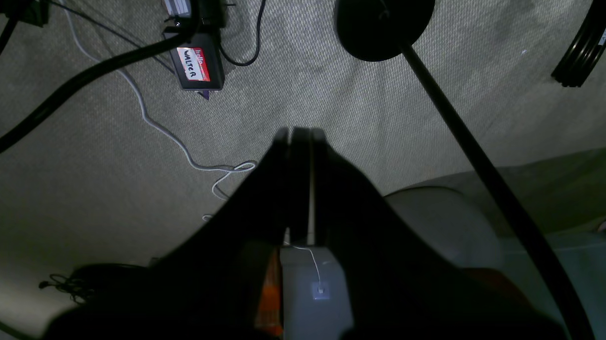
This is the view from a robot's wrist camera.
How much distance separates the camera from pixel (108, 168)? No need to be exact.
80 centimeters, roughly.

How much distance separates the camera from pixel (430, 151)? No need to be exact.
85 centimeters, roughly.

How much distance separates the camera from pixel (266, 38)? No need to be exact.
58 centimeters, roughly.

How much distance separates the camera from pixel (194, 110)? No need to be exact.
68 centimeters, roughly.

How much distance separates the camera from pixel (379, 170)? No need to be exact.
89 centimeters, roughly.

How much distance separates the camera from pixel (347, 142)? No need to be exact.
79 centimeters, roughly.

